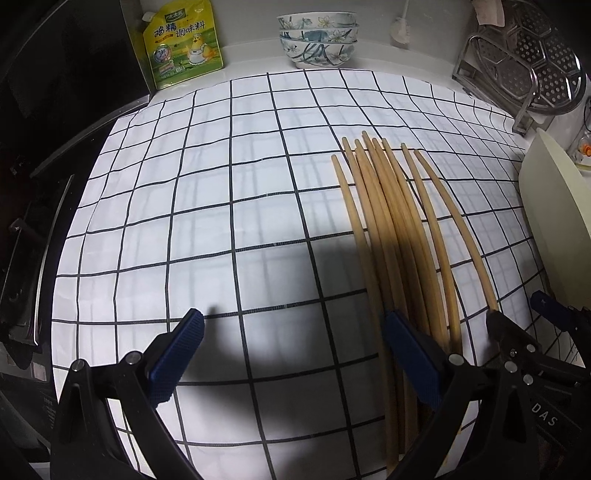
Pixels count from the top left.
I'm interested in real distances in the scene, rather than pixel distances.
For the log: distance between the spot at pixel (318, 175) and the spot at pixel (332, 420)?
Roughly 16.5 cm.
farther from camera: the spot at pixel (332, 420) than the spot at pixel (267, 120)? (yes/no)
No.
Order the spot at pixel (397, 104) and the spot at pixel (171, 164) by distance to the camera: which is closest?
The spot at pixel (171, 164).
What's the distance from my viewpoint to the spot at pixel (318, 175)?
Roughly 16.6 cm.
distance from the spot at pixel (395, 147) to the spot at pixel (267, 120)?
Roughly 12.8 cm.
